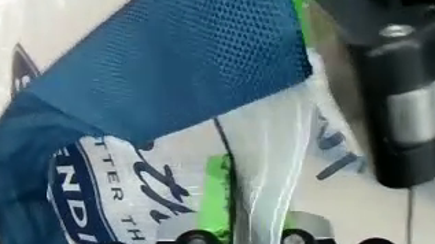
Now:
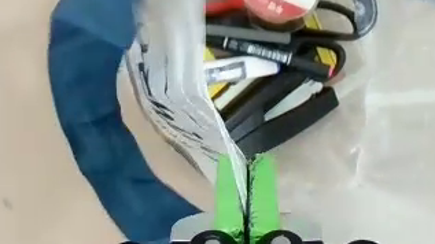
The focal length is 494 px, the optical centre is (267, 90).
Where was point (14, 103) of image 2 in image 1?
out of view
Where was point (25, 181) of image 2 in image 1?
out of view
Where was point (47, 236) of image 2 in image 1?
out of view
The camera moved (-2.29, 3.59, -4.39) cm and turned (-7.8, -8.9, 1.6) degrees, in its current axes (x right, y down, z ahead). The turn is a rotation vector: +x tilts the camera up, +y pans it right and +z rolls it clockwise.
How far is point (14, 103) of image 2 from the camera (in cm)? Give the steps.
Match in image 1: out of view, so can't triangulate
Depth ≈ 37.3 cm
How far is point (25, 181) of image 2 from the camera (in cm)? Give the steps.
Match in image 1: out of view, so can't triangulate
Depth ≈ 37.8 cm
